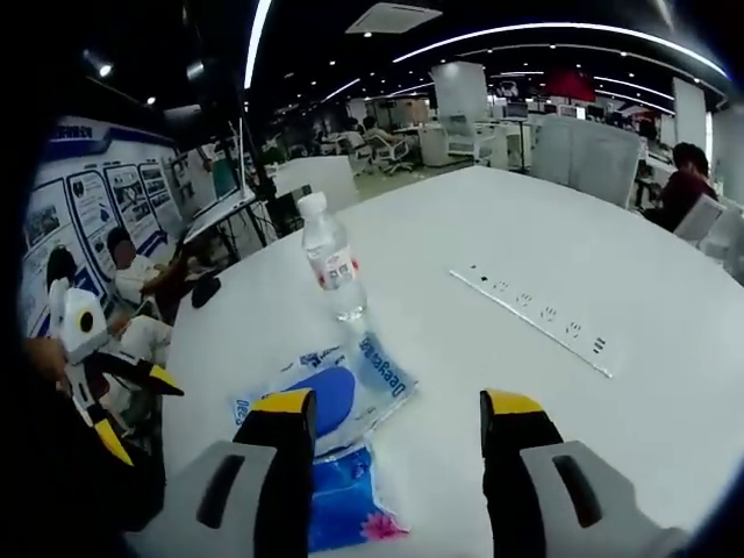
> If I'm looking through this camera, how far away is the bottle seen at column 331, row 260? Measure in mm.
Roughly 280 millimeters.
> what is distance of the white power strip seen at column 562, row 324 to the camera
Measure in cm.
Around 26.8 centimeters.
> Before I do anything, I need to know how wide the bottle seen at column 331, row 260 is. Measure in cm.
Around 5.1 centimeters across.
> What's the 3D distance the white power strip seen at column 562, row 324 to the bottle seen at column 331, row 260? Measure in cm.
Somewhere around 30.6 centimeters.
